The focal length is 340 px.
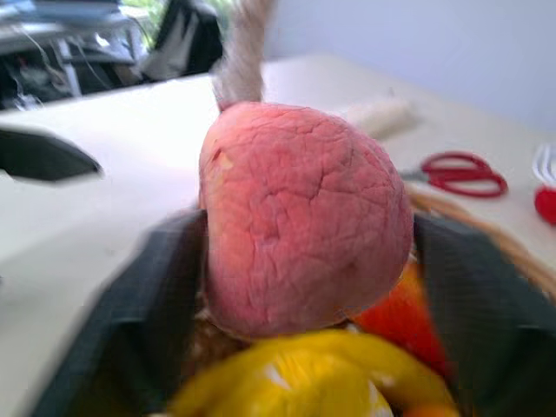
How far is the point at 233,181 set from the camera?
0.083 meters

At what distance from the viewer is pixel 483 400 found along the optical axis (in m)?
0.068

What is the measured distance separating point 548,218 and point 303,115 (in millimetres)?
343

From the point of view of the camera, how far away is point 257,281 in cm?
7.6

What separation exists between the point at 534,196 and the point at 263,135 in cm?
36.6

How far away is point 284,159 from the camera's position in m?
0.082

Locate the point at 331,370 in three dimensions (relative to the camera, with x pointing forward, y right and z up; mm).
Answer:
(146, 25, -70)

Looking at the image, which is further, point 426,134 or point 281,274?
point 426,134

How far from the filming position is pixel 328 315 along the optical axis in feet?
0.267

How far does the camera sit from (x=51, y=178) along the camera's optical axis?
18.3 cm

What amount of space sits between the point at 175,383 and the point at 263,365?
0.091 metres

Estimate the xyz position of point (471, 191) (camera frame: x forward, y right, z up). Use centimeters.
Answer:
(36.1, 21.0, 1.8)

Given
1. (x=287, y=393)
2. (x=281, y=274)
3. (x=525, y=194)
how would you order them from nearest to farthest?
(x=281, y=274) → (x=287, y=393) → (x=525, y=194)

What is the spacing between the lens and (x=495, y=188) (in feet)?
1.205

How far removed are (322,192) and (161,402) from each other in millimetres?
55

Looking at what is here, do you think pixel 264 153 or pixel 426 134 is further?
pixel 426 134

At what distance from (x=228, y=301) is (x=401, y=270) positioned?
0.148 ft

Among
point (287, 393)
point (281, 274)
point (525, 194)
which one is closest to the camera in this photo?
point (281, 274)

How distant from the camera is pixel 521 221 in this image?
1.055 ft

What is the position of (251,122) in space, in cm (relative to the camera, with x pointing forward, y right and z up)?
(9.3, -0.6, 2.3)

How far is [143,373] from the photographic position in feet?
0.211

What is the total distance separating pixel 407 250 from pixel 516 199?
0.339m

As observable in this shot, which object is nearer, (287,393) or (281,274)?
(281,274)
